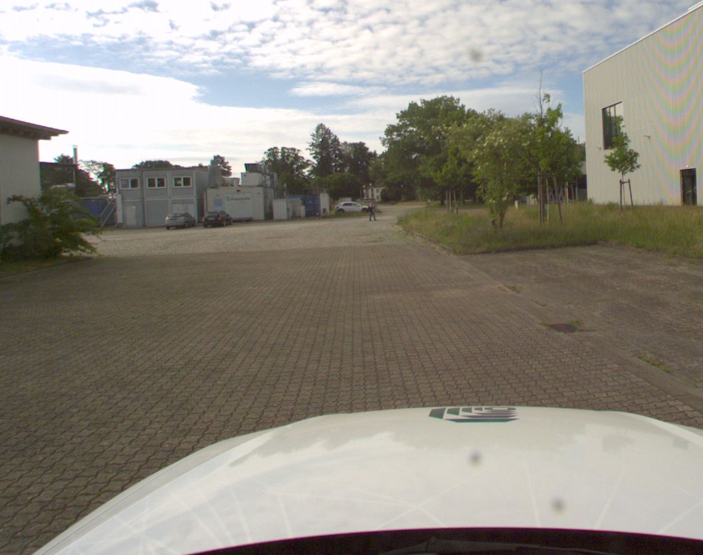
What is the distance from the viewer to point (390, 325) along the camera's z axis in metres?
7.34

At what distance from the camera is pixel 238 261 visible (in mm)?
16441

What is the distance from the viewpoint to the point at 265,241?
82.3ft

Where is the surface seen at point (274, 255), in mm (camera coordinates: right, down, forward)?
(-2257, -755, 17766)

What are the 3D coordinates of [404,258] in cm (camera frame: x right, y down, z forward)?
(156, -53, 1484)

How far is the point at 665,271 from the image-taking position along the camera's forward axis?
368 inches

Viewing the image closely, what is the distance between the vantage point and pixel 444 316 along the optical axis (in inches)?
297

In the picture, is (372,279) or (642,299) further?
(372,279)

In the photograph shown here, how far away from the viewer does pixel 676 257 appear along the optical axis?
10407mm

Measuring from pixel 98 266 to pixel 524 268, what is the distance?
12310 mm

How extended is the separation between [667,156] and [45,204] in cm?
3960

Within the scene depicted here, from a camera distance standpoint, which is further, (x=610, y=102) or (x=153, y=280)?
(x=610, y=102)

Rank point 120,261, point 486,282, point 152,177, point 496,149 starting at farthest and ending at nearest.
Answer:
point 152,177
point 120,261
point 496,149
point 486,282

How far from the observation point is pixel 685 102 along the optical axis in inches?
1347

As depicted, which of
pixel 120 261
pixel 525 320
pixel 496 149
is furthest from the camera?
pixel 120 261

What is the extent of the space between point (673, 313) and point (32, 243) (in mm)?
17377

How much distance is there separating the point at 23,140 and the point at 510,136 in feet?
48.9

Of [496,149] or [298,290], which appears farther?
[496,149]

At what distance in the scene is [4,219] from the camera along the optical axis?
1768cm

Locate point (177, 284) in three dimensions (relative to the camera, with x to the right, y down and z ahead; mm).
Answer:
(-3444, 81, 12252)

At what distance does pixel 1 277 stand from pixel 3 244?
2655mm

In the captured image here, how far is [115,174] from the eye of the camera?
5806 cm

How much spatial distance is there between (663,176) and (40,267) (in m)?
40.3
